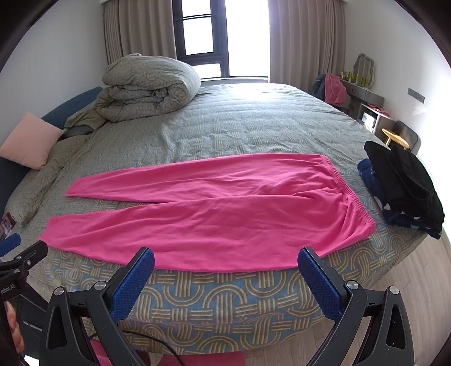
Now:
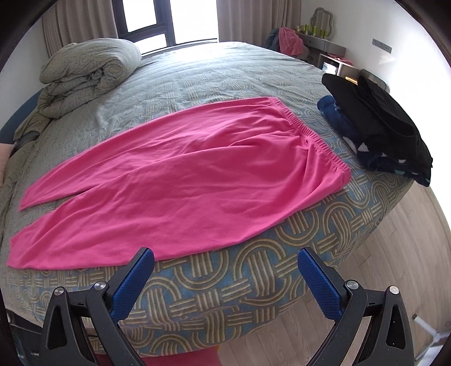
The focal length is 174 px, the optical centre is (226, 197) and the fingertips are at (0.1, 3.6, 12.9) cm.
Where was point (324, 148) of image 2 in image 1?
[359, 206]
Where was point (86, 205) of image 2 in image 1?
[159, 215]
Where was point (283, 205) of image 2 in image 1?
[326, 245]
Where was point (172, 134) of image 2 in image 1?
[244, 174]
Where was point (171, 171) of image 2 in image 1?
[248, 207]
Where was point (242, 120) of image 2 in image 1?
[300, 174]
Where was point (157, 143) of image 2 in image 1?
[232, 179]
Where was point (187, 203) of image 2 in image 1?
[259, 234]
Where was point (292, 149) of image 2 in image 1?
[337, 205]
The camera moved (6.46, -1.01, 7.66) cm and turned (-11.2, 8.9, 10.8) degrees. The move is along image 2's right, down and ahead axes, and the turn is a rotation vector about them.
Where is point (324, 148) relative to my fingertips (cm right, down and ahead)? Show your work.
Same point in image 1: (359, 206)
Lens distortion: too large to triangulate
Depth by eye ≈ 21.8 cm
Right of the camera ≈ 14.2 cm
Down from the camera ≈ -7.1 cm
Offset = (right, down, depth) - fingertips = (14.2, -7.1, 21.8) - (0.1, 3.6, 12.9) = (14.1, -10.7, 8.9) cm
Between the fingers? no
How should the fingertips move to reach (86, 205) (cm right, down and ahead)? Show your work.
Same point in image 1: (159, 215)
Lens distortion: too large to triangulate
Depth by eye ≈ 22.6 cm
Right of the camera ≈ -23.8 cm
Down from the camera ≈ 1.4 cm
Offset = (right, down, depth) - fingertips = (-23.8, 1.4, 22.6) - (0.1, 3.6, 12.9) = (-23.9, -2.2, 9.7) cm
Between the fingers? no
